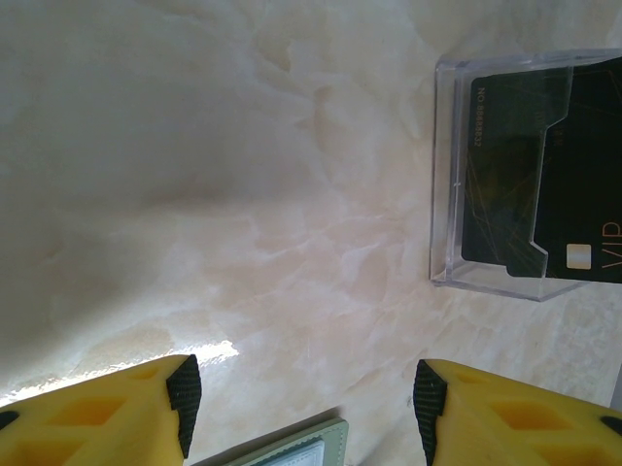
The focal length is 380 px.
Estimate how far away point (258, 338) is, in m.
0.14
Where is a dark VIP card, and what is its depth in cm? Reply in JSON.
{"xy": [542, 188], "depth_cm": 15.9}
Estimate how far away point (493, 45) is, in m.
0.18
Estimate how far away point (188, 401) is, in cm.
8.6
